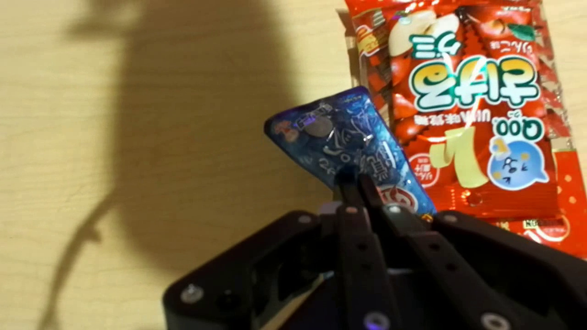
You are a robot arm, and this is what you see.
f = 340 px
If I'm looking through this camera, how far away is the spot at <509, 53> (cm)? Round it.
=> 23 cm.
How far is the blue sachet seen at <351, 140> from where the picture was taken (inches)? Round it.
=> 6 in.
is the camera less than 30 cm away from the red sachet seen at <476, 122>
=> Yes.
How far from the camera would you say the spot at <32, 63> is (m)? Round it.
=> 0.30 m.
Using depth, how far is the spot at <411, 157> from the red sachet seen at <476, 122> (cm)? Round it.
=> 5 cm.
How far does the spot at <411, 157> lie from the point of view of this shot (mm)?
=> 215 mm.
